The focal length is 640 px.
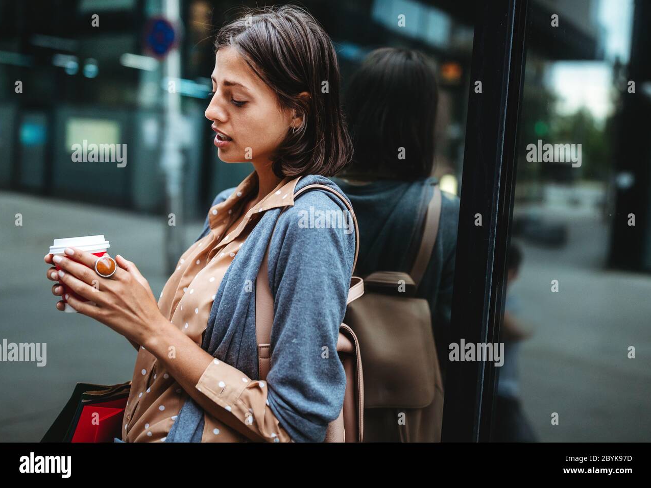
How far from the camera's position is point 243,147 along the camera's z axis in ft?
4.58

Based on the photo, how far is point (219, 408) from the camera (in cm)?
128

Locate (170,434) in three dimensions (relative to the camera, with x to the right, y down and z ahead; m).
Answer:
(-0.32, 0.39, 1.31)

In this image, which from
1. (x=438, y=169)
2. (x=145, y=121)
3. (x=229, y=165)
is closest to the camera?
(x=438, y=169)

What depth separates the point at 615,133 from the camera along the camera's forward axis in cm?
1151

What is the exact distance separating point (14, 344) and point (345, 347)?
4.19m

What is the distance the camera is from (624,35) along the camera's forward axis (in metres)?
10.2

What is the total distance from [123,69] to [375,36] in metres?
5.86

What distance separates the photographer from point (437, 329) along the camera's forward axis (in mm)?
2008

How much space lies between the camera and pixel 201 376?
1275 mm

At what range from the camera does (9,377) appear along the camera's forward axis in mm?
4048

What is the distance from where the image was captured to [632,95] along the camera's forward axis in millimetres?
9100

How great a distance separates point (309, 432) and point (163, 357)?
13.0 inches

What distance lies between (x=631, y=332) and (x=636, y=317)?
0.83m

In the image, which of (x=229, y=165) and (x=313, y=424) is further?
(x=229, y=165)

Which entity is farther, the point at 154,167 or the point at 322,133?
the point at 154,167

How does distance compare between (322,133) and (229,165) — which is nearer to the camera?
(322,133)

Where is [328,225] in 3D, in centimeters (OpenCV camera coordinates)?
(1, -4, 127)

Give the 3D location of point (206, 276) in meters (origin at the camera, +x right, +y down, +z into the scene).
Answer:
(-0.26, 0.07, 1.37)

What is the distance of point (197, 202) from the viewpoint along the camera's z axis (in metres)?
11.8

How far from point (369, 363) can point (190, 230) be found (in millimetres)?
8412

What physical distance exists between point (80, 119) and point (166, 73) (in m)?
5.42

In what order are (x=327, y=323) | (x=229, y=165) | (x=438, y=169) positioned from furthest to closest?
(x=229, y=165), (x=438, y=169), (x=327, y=323)
